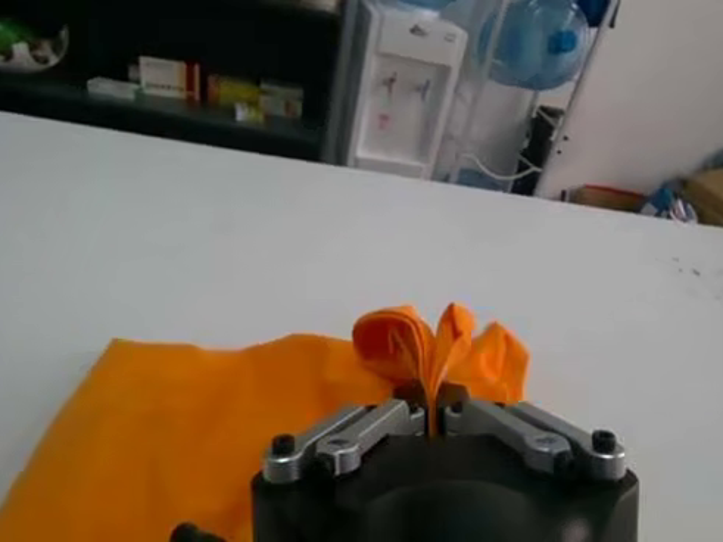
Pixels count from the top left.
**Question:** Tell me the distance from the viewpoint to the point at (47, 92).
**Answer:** 151 cm

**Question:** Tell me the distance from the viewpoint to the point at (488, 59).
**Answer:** 152 cm

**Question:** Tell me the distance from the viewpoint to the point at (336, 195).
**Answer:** 56 cm

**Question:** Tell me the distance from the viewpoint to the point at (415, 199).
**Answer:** 59 cm

